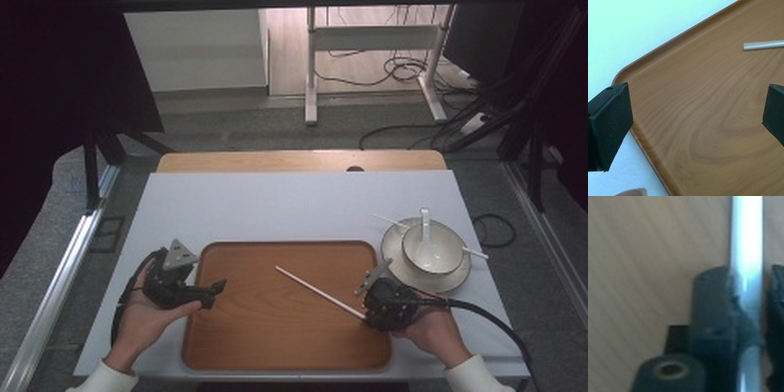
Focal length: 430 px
what is distance of the point at (x=663, y=301) to the camera
(Unit: centimetres) Answer in a sentence.
Answer:
The point at (x=663, y=301) lies at roughly 11.4cm from the camera.
Tell me the distance between the camera and the point at (x=747, y=302). (Unit: centimetres) Answer in a sentence.
Answer:
The point at (x=747, y=302) lies at roughly 9.3cm from the camera.
Which one is less deep in the scene, the point at (x=734, y=345) or the point at (x=647, y=332)? Answer in a sentence.
Answer:
Comparing the point at (x=734, y=345) and the point at (x=647, y=332), the smaller distance from the camera belongs to the point at (x=734, y=345).
